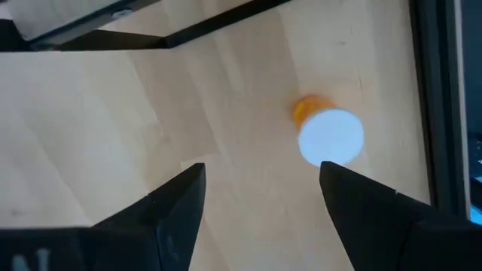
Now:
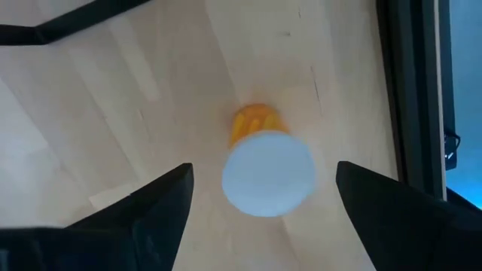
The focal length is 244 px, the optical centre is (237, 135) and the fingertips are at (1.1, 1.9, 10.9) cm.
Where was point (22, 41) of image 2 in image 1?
[157, 46]
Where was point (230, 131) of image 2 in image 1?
[292, 114]
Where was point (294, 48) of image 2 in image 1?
[346, 54]
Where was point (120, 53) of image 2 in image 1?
[219, 56]
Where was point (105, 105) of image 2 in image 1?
[203, 93]
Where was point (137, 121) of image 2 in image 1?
[224, 106]
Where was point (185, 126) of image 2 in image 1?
[258, 110]
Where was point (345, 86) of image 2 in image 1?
[384, 82]
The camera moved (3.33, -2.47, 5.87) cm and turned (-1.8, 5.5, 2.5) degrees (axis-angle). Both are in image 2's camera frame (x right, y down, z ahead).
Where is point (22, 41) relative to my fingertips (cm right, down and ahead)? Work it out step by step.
In image 1: (157, 46)
Lens distortion: small
With the camera's turn undone = (157, 46) rotated by (1.8, -5.5, -2.5) degrees = (125, 38)
Parallax in x = 125 - 22 = 103 px
Pixels from centre = 125 - 237 = -112 px
Depth = (focal length * move right - pixels from centre * move ahead) / parallax = (244 * 3.33 - (-112) * 5.87) / 103 = (812.52 - (-657.44)) / 103 = 1469.96 / 103 = 14.3 cm
Right of the camera ~ -12.8 cm
Down from the camera ~ -5.6 cm
Offset = (right, down, depth) - fingertips = (-12.8, -5.6, 14.3) - (1.1, 1.9, 10.9) = (-13.9, -7.5, 3.4) cm
If I closed now, would that point be between the fingertips? no
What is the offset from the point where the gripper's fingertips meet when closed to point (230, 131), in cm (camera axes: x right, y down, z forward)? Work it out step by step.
In image 1: (292, 114)
Lens distortion: small
With the camera's turn undone = (292, 114) rotated by (1.8, -5.5, -2.5) degrees = (267, 105)
Parallax in x = 267 - 230 = 37 px
Pixels from centre = 267 - 237 = 30 px
Depth = (focal length * move right - pixels from centre * move ahead) / parallax = (244 * 3.33 - 30 * 5.87) / 37 = (812.52 - 176.1) / 37 = 636.42 / 37 = 17.2 cm
Right of the camera = (x - centre x) * depth / focal length = (230 - 237) * 17.2 / 244 = -0.5 cm
Down from the camera = (y - centre y) * depth / focal length = (131 - 135) * 17.2 / 244 = -0.3 cm
Offset = (right, down, depth) - fingertips = (-0.5, -0.3, 17.2) - (1.1, 1.9, 10.9) = (-1.6, -2.2, 6.3) cm
If I closed now, would that point be between the fingertips? no
